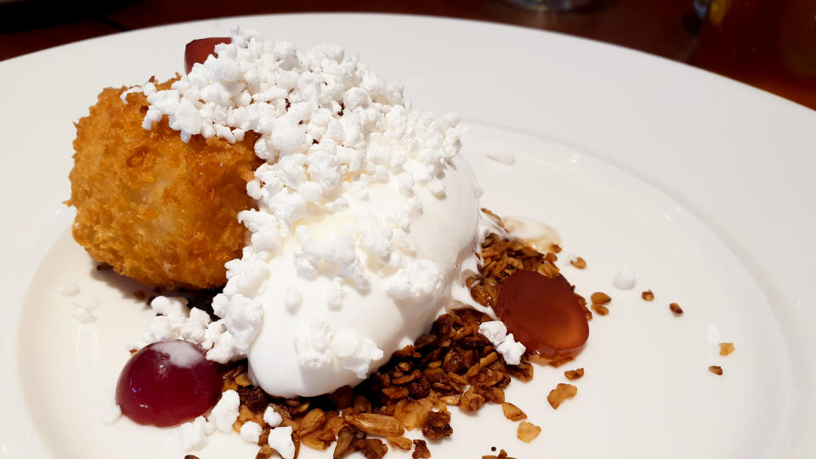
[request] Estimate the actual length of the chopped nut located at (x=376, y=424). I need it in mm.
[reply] ~13 millimetres
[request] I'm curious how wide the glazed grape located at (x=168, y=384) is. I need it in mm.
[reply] ~23 millimetres
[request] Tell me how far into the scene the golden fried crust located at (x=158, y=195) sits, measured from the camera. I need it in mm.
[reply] ~207 millimetres
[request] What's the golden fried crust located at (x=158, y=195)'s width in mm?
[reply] ~47 millimetres
